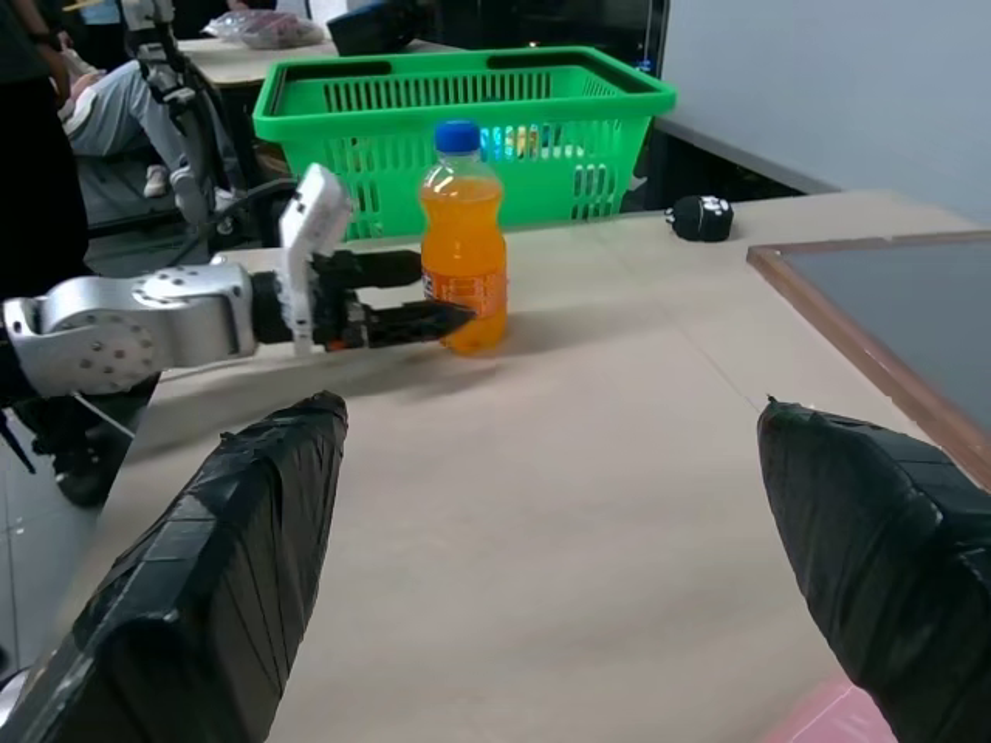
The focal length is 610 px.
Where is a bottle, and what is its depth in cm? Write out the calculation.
Position in the image: (462, 189)
Edges: (458, 121), (467, 353)
Size in pixels = √((467 - 458)² + (353 - 121)²) = 232 px
Real size ≈ 15.4 cm
Distance from the camera = focal length × real size / size in pixels = 610 × 15.4 / 232 = 40.5 cm
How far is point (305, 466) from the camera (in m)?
0.083
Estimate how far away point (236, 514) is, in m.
0.065
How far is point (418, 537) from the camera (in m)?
0.303
